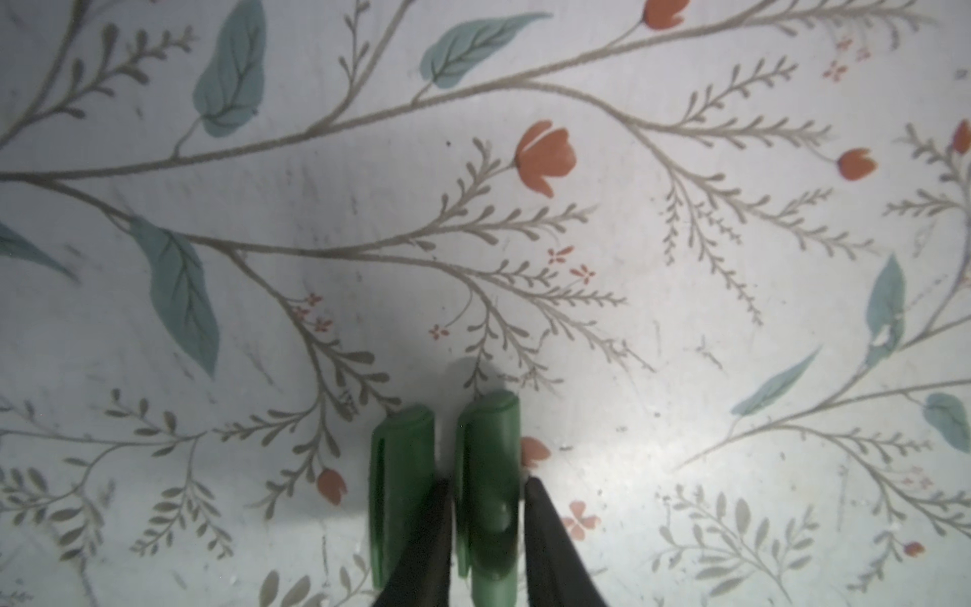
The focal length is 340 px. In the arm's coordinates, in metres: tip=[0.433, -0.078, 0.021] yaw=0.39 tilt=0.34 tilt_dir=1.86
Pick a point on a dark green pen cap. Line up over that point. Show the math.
Dark green pen cap: pixel (488, 452)
Spot straight below the gripper: (485, 496)
Gap right in the image ≈ 0.000 m
Gap up in the image ≈ 0.016 m
Image right, in the arm's axes = (cos(yaw), sin(yaw)) = (cos(0.39), sin(0.39)) = (0.925, 0.380)
Image up, in the arm's axes = (-sin(yaw), cos(yaw)) = (-0.380, 0.925)
Move = gap right × image right + gap up × image up = 0.000 × (0.925, 0.380) + 0.016 × (-0.380, 0.925) = (-0.006, 0.015) m
Target = tip + move = (0.433, -0.078) + (-0.006, 0.015) = (0.427, -0.063) m
Length of the move = √((-0.006)² + 0.015²) = 0.016 m
Lined up to begin with (within 0.02 m)? 0.016 < 0.02, so yes
